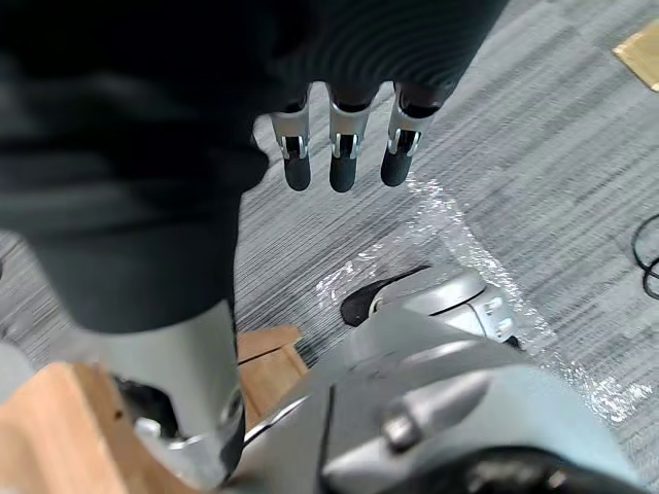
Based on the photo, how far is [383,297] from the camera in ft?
1.114

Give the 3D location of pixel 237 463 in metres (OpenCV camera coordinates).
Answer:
(-0.027, 0.065, 0.099)

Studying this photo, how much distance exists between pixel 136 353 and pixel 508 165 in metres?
0.703

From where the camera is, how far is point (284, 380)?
1.500 feet

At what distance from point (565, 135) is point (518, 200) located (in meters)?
0.155

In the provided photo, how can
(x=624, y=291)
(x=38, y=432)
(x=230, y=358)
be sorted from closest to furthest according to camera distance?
(x=230, y=358)
(x=38, y=432)
(x=624, y=291)

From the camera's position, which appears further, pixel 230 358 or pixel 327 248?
pixel 327 248

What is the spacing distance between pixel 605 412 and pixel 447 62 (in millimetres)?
726

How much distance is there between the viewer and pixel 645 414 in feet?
1.714

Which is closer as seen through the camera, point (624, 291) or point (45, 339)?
point (624, 291)

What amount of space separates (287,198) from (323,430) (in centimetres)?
58.6

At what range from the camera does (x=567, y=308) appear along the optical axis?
0.561 meters

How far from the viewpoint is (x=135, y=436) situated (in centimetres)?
20.1

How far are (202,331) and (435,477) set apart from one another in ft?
0.267

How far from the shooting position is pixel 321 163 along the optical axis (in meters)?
0.671

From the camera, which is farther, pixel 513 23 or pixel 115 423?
pixel 513 23

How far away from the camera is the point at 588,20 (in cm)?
60.9

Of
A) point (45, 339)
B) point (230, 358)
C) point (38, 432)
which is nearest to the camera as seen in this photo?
point (230, 358)

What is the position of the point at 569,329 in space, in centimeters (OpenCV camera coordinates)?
(44.7, 12.7, 55.7)

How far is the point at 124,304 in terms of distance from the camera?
61 mm

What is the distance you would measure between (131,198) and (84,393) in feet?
0.660

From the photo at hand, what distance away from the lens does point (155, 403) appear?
0.238ft

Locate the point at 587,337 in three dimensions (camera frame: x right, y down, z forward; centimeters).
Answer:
(47.5, 13.9, 55.1)
